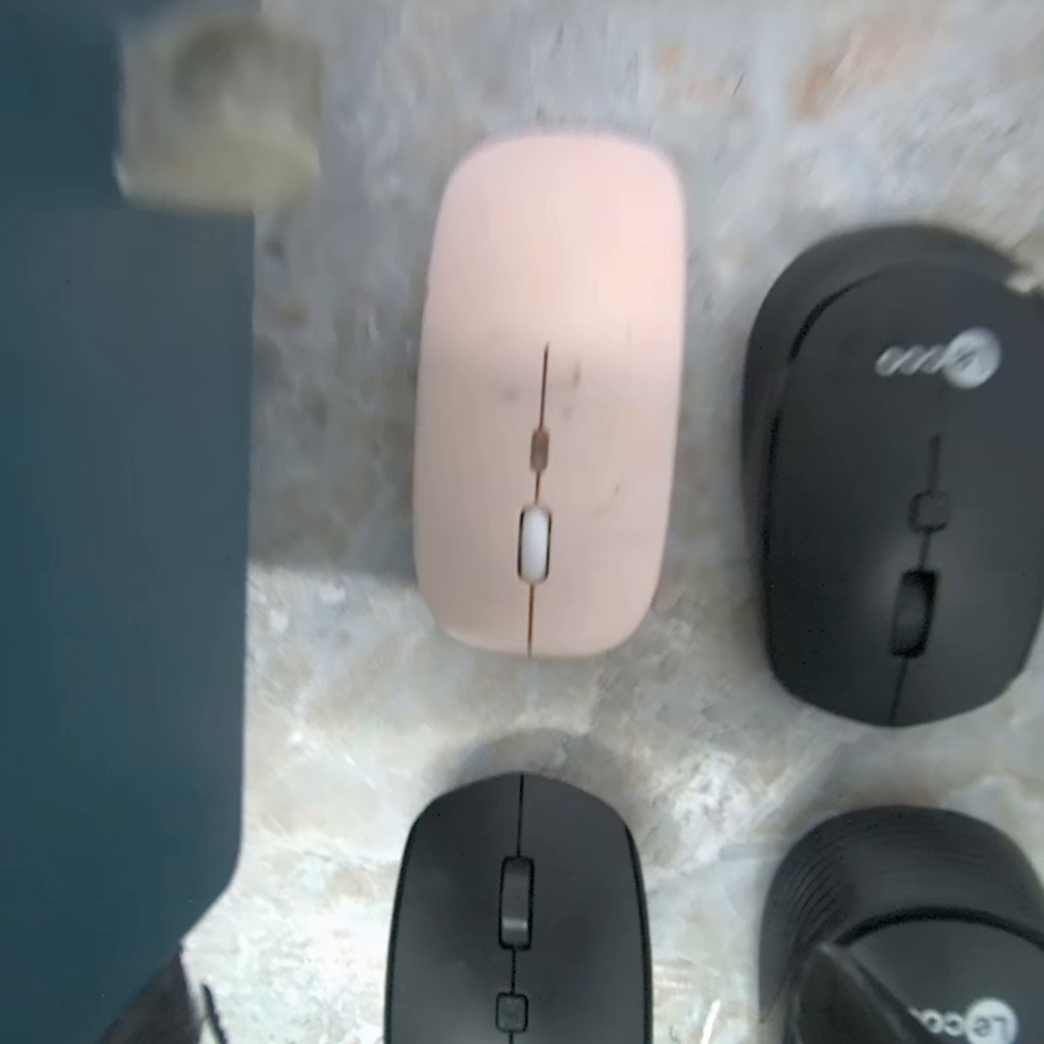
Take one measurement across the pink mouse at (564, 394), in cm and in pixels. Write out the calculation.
Real size: about 5.6 cm
Opposite edges: (416, 384), (679, 403)
Size in pixels = sqrt((679 - 416)^2 + (403 - 384)^2) = 264 px
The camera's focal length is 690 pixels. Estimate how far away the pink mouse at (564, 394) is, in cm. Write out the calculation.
Distance = focal length * real size / size in pixels = 690 * 5.6 / 264 = 14.6 cm
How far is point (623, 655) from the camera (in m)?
0.168
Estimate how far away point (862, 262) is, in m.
0.137
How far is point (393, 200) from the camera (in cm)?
17.3
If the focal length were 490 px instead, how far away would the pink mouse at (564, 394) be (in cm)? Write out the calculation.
Distance = focal length * real size / size in pixels = 490 * 5.6 / 264 = 10.4 cm
